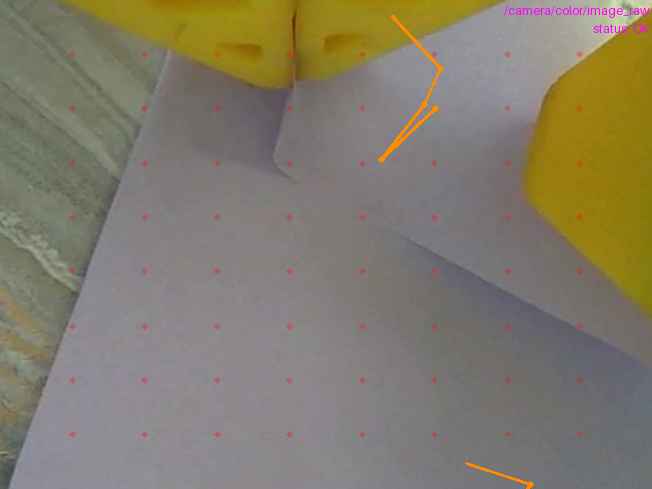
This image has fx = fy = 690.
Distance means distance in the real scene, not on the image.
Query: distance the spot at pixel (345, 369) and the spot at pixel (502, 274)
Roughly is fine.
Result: 1 inch
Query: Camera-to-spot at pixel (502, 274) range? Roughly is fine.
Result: 4 inches
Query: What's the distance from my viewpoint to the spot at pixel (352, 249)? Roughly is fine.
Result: 4 inches
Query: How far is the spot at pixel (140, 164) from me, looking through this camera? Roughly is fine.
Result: 4 inches
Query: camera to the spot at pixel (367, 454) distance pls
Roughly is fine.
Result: 4 inches
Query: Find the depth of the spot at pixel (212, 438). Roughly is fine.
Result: 4 inches
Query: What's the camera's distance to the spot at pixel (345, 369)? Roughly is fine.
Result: 4 inches
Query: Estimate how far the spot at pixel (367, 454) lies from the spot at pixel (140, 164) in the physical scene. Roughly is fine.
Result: 2 inches
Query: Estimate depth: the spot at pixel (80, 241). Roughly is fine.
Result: 4 inches
